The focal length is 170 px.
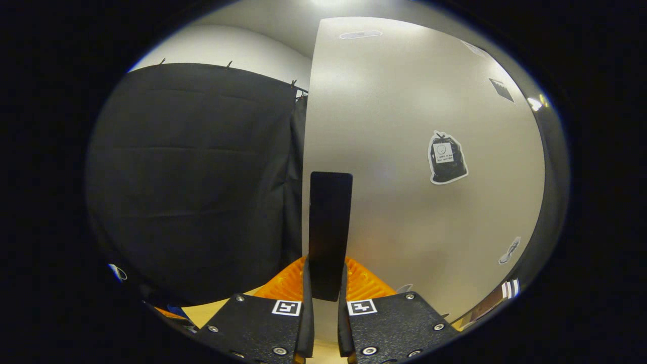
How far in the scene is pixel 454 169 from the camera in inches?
4.14

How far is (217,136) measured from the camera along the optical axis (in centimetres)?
60.7

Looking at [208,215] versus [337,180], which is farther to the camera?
[208,215]

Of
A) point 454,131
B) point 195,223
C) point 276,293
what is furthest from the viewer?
point 195,223

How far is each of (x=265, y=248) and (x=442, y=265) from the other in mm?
873

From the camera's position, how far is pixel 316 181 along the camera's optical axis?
0.366ft

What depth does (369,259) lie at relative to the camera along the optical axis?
14.1 centimetres

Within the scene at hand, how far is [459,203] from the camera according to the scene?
0.104 metres

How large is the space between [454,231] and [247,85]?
107.7 centimetres

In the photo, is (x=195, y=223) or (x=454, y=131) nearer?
(x=454, y=131)

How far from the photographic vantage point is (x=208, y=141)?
0.576 metres

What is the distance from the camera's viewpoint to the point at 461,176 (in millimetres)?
104

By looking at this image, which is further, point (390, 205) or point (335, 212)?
point (390, 205)

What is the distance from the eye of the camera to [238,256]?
2.262ft

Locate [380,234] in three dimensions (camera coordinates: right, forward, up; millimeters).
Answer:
(53, 137, -51)

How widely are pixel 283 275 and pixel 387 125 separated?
16.5 centimetres

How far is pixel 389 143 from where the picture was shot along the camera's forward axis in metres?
0.129

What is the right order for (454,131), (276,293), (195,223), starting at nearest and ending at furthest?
(276,293)
(454,131)
(195,223)

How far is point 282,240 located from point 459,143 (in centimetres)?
94.6

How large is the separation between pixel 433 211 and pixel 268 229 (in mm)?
844

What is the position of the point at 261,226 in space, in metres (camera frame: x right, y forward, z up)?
(-0.337, 0.791, -0.244)

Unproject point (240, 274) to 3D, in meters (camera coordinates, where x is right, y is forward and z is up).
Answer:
(-0.464, 0.681, -0.562)

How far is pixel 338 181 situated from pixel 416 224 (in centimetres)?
8.5
